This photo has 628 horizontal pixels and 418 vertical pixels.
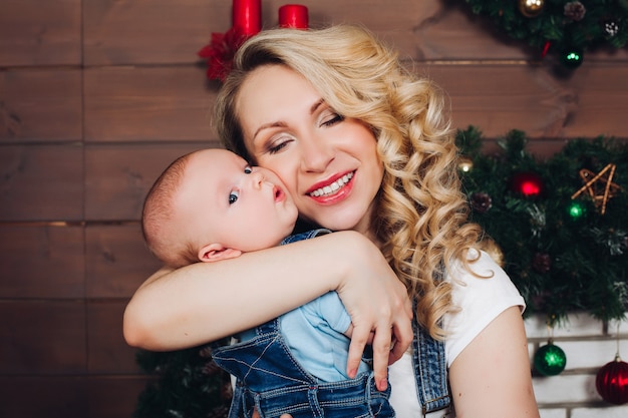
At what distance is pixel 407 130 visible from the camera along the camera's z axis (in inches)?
63.0

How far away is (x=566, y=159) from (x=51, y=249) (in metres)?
1.85

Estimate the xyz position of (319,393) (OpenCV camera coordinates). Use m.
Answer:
(0.01, 0.33, 1.19)

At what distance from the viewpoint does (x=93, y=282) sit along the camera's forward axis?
2504 mm

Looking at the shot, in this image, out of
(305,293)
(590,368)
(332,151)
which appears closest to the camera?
(305,293)

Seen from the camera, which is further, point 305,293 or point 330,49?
point 330,49

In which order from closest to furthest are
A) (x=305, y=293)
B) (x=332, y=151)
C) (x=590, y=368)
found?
1. (x=305, y=293)
2. (x=332, y=151)
3. (x=590, y=368)

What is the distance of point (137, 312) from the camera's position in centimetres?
126

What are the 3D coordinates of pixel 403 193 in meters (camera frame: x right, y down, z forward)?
(0.21, -0.04, 1.58)

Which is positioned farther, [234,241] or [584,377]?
[584,377]

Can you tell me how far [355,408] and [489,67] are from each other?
1576mm

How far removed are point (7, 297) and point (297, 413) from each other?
1.72m

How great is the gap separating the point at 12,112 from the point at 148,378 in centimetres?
112

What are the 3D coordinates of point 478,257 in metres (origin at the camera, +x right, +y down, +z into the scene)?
(0.36, 0.11, 1.44)

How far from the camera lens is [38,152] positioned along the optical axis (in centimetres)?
246

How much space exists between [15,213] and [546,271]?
1.89m

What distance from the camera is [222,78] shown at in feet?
7.04

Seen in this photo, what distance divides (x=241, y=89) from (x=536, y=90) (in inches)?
49.6

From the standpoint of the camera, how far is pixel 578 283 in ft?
6.53

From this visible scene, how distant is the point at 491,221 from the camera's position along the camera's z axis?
1.99 meters

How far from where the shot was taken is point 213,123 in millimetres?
1818

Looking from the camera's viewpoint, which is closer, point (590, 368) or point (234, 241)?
point (234, 241)

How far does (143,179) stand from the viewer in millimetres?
2453
